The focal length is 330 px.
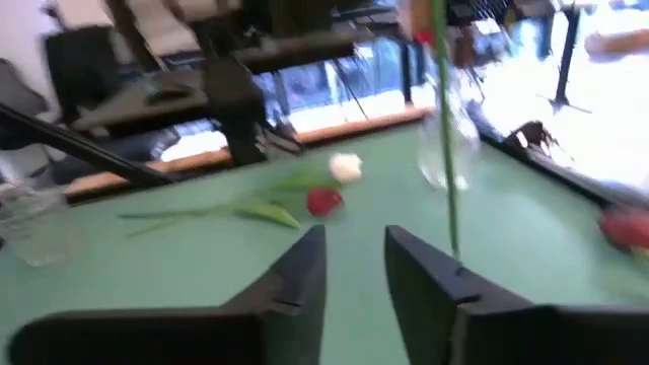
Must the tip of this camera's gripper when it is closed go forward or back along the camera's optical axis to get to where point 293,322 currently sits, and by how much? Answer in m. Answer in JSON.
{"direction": "back", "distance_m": 0.062}

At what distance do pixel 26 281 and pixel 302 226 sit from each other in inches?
13.04

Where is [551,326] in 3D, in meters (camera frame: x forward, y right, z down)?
(0.039, 0.026, 0.017)

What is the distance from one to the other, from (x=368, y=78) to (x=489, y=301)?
3122mm

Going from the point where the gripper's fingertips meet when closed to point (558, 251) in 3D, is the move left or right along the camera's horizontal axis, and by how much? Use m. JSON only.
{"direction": "right", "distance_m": 0.194}

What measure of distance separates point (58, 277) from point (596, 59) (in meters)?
4.447

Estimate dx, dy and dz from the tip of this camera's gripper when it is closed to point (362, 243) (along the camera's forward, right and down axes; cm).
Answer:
(24.1, 2.3, 4.6)

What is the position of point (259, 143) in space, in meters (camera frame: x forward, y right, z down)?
(0.537, -0.117, -0.064)

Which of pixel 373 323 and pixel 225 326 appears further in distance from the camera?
pixel 373 323

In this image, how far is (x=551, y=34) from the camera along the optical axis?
3.238m

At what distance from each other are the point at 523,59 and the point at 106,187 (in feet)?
12.665

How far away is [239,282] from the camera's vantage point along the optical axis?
0.328 m

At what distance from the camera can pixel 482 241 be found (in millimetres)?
323

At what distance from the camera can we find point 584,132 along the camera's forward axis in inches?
87.84

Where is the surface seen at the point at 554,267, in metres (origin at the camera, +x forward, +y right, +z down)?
(0.281, 0.192, 0.072)

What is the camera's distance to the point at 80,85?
1761 mm

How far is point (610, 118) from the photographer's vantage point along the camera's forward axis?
2331 millimetres

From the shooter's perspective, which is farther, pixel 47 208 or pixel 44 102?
pixel 44 102

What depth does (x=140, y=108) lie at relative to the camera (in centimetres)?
83.4

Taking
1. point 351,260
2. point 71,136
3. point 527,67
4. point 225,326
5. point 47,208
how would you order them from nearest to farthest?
point 225,326 → point 351,260 → point 47,208 → point 71,136 → point 527,67

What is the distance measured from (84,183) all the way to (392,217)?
0.562m

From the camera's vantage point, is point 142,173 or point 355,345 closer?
point 355,345

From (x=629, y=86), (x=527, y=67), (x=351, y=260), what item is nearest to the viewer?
(x=351, y=260)

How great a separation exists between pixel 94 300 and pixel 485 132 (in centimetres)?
54.8

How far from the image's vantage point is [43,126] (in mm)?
450

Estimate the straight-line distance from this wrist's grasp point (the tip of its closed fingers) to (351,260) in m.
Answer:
0.229

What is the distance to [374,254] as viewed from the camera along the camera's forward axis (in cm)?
33.1
